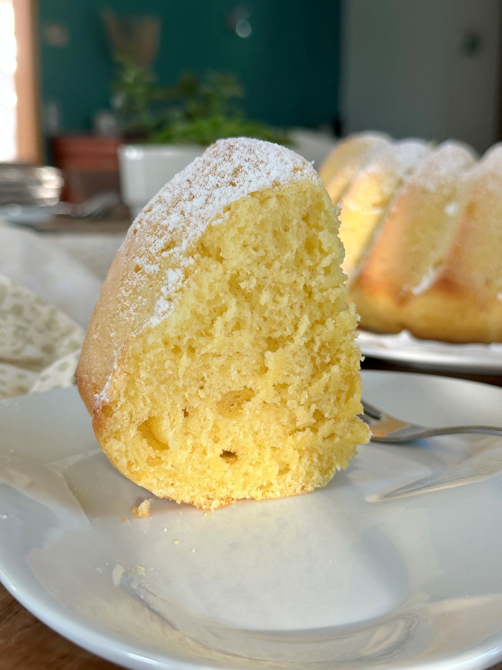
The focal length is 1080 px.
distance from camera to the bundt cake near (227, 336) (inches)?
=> 10.3 inches
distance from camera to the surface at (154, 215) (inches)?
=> 10.4 inches
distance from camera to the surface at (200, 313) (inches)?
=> 10.0 inches
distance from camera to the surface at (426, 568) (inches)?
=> 8.7 inches
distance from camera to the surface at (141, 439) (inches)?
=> 10.1 inches
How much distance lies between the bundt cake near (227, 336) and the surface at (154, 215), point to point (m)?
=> 0.035 meters
